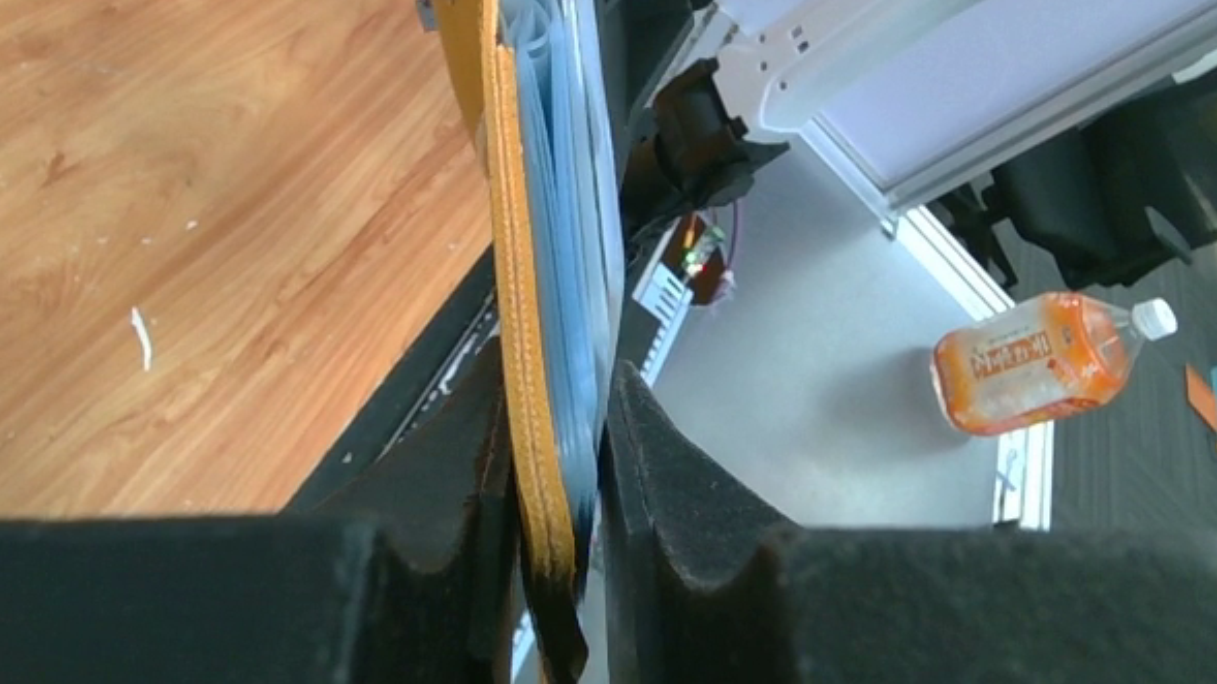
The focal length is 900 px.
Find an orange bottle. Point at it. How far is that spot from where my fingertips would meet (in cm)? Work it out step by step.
Where the fingertips would meet: at (569, 362), depth ≈ 14.9 cm
Orange bottle: at (1030, 366), depth ≈ 77.8 cm
Forward = object depth - fingertip depth = 77.8 - 14.9 = 62.9 cm
Right of the fingertips ≈ 40.1 cm
Down from the fingertips ≈ 8.3 cm
Total distance = √(forward² + right² + down²) = √(62.9² + 40.1² + 8.3²) = 75.1 cm
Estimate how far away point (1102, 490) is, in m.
2.708
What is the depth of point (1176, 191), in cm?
229.7
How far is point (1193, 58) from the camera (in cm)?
74.8
